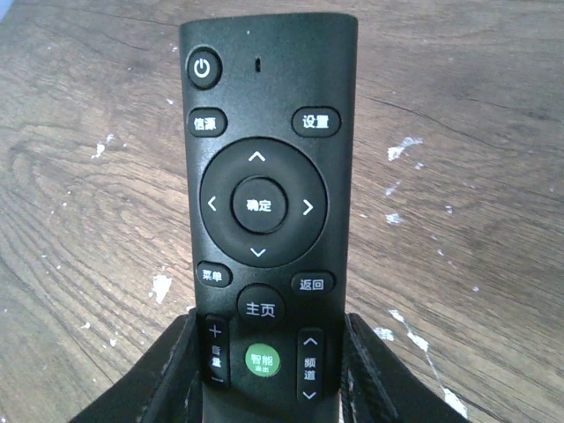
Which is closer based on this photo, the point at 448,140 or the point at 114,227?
the point at 448,140

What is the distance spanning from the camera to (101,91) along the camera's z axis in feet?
1.176

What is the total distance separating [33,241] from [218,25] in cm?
35.5

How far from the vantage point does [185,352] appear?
7.2cm

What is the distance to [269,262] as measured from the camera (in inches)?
3.08

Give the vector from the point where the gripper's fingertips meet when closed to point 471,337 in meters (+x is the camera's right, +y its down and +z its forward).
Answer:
(0.097, 0.030, 0.081)

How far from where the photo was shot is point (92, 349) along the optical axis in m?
0.269

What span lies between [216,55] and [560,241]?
0.626ft

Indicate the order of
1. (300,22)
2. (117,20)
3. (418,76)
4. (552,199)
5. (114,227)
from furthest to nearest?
(117,20)
(114,227)
(418,76)
(552,199)
(300,22)

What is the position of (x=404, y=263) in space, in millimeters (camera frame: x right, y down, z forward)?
(71, 30, 198)

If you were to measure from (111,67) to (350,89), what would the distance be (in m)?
0.373

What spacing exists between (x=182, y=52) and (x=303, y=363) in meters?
0.076

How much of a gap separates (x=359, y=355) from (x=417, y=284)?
0.454 feet

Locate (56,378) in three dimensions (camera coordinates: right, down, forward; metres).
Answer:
(-0.181, 0.135, 0.275)

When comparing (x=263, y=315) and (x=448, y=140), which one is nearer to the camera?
(x=263, y=315)

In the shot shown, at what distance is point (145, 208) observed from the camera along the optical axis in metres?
0.287

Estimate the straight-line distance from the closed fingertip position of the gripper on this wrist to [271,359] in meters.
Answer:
0.013

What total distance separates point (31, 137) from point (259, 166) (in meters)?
0.425

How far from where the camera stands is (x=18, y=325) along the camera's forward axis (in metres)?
0.310

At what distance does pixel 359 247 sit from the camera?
211 mm

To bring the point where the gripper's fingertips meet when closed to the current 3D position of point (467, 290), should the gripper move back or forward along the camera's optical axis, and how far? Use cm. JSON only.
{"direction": "forward", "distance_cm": 8.7}

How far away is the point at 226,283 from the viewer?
0.081 m

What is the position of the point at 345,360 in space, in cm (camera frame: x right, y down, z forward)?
(1.5, 3.4, 7.8)

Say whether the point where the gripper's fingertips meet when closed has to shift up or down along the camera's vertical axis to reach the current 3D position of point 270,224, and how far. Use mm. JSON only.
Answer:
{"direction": "up", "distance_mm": 32}

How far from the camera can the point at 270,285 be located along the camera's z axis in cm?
7.9

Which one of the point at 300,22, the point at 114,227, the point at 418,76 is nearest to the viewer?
the point at 300,22

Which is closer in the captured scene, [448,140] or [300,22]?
[300,22]
